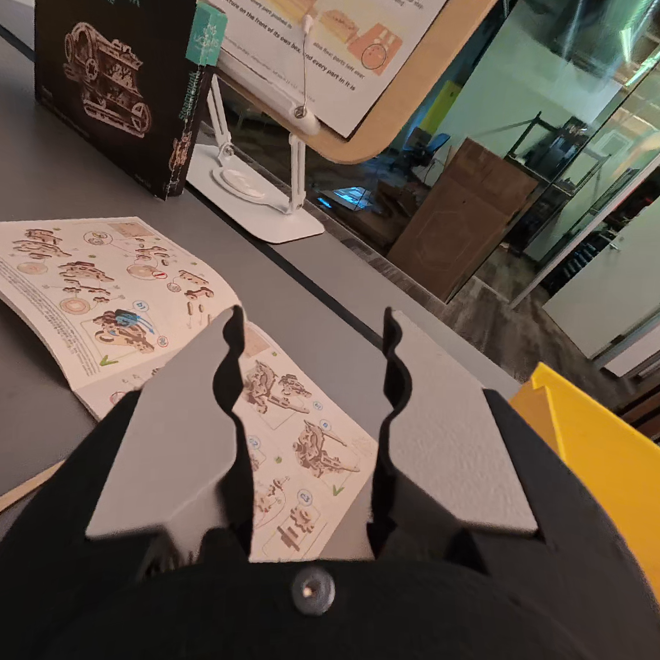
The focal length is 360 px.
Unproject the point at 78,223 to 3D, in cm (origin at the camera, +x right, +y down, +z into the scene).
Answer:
(-20.2, -8.5, 28.7)

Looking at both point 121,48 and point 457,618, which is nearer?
point 457,618

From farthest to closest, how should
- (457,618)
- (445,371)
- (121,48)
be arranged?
(121,48) > (445,371) > (457,618)

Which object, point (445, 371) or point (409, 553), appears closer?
point (409, 553)

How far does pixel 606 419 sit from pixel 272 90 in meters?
0.39

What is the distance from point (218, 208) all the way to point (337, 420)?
301 millimetres

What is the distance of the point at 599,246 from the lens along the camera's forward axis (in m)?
4.14

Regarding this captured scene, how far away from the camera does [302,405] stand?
0.27m

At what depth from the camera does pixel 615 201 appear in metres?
3.12

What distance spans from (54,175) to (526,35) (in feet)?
21.78

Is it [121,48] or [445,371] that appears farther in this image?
[121,48]

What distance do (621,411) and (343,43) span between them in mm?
2428

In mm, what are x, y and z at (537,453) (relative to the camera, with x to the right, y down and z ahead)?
(42, 26, 75)

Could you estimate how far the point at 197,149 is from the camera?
0.53m

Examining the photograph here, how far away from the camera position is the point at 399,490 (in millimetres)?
70

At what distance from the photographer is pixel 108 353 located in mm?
207

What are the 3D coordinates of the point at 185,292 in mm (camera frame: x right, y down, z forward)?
(-109, -28, 271)

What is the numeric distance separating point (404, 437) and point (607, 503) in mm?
323

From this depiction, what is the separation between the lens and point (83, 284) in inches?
9.01

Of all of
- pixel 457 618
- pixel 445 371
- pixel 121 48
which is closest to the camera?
pixel 457 618

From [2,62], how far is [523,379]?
273.6 centimetres

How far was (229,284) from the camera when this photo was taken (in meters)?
0.33

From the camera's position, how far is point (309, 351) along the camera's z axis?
319 millimetres
